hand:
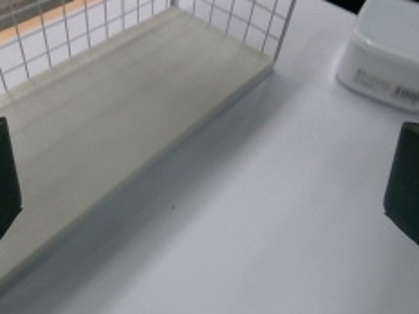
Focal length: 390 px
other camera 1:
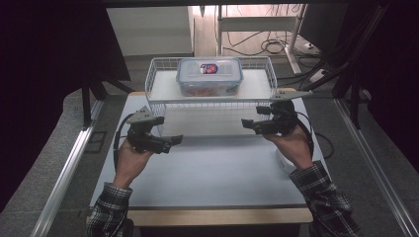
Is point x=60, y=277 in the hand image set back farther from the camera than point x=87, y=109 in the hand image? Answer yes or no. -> No.
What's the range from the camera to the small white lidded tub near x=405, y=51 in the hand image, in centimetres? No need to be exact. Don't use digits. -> Forty centimetres.
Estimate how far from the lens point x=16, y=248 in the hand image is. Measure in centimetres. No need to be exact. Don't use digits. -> Twenty-six centimetres.
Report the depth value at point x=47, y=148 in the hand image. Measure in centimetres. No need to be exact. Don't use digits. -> Thirty-one centimetres.
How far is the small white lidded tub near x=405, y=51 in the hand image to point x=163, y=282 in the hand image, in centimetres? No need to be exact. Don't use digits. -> Thirty-two centimetres.
